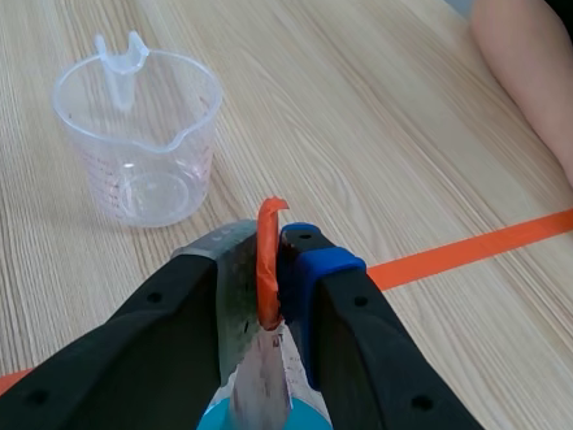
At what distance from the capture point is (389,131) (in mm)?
461

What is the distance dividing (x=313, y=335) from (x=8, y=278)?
26.4 cm

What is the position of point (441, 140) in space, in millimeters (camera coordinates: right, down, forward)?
(143, -68, 462)

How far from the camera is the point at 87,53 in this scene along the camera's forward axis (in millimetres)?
473

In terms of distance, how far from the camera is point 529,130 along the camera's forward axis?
494 mm

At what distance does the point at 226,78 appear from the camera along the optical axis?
0.48m

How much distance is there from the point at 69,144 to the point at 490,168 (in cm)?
34.8

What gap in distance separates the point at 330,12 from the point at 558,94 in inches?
10.80

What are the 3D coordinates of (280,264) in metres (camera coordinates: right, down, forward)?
(-0.001, 0.012, 0.121)

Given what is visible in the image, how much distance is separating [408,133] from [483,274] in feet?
0.53

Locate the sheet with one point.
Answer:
[260, 389]

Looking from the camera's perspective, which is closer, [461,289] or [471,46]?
[461,289]

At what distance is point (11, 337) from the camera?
0.28 metres

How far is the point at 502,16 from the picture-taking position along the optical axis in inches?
21.27

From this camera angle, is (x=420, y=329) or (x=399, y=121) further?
(x=399, y=121)

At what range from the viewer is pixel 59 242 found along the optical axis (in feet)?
1.08

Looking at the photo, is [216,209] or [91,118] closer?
[91,118]

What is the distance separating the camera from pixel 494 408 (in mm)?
291
